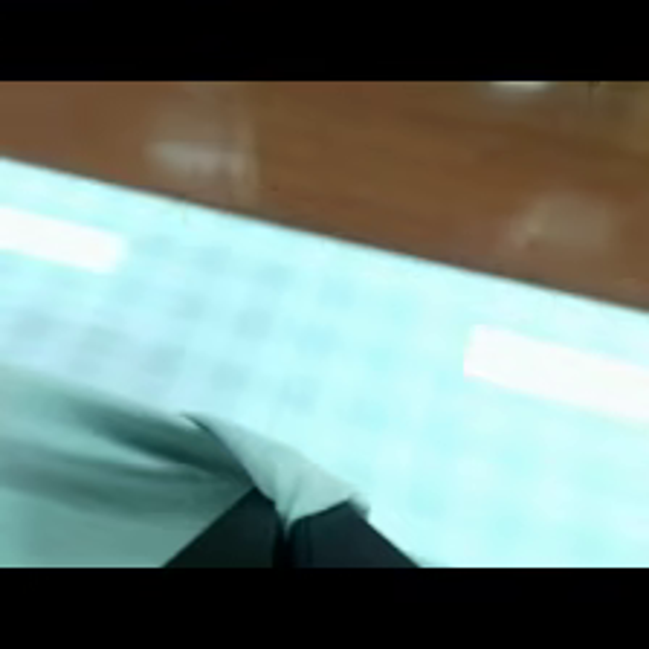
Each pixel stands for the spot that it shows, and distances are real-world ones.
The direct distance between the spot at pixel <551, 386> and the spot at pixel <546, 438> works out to 2.4 inches.
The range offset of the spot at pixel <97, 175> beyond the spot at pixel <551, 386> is 6.4 inches.
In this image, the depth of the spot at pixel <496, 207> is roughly 30.6 inches.
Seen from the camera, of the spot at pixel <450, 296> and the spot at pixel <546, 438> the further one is the spot at pixel <450, 296>.
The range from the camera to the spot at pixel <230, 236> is 32.4 inches.
